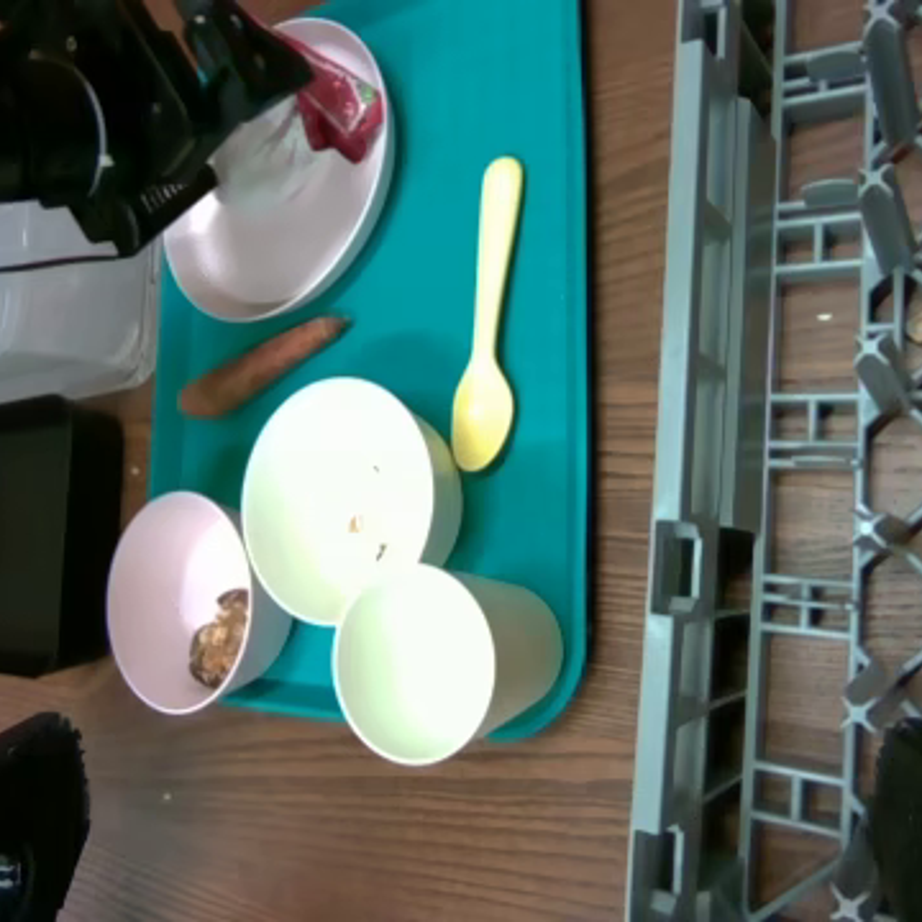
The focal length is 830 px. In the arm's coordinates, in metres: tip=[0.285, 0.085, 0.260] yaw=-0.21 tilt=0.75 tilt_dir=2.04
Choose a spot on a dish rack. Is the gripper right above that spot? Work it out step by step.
Dish rack: pixel (767, 623)
Where the gripper would land: (820, 630)
Gap right in the image ≈ -0.019 m
Gap up in the image ≈ 0.002 m
Image right, in the arm's axes = (cos(yaw), sin(yaw)) = (cos(-0.21), sin(-0.21)) = (0.978, -0.208)
Image up, in the arm's axes = (-sin(yaw), cos(yaw)) = (0.208, 0.978)
Move = gap right × image right + gap up × image up = -0.019 × (0.978, -0.208) + 0.002 × (0.208, 0.978) = (-0.018, 0.006) m
Goal = tip + move = (0.285, 0.085) + (-0.018, 0.006) = (0.267, 0.091) m
Length of the move = √((-0.018)² + 0.006²) = 0.019 m
Lined up (within 0.02 m)? 0.019 < 0.02, so yes
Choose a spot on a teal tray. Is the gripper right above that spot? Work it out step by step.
Teal tray: pixel (480, 60)
Where the gripper would land: (820, 630)
Gap right in the image ≈ -0.159 m
Gap up in the image ≈ 0.291 m
Image right, in the arm's axes = (cos(yaw), sin(yaw)) = (cos(-0.21), sin(-0.21)) = (0.978, -0.208)
Image up, in the arm's axes = (-sin(yaw), cos(yaw)) = (0.208, 0.978)
Move = gap right × image right + gap up × image up = -0.159 × (0.978, -0.208) + 0.291 × (0.208, 0.978) = (-0.095, 0.318) m
Goal = tip + move = (0.285, 0.085) + (-0.095, 0.318) = (0.190, 0.403) m
Length of the move = √((-0.095)² + 0.318²) = 0.332 m
Lined up (within 0.02 m)? 0.332 ≥ 0.02, so no
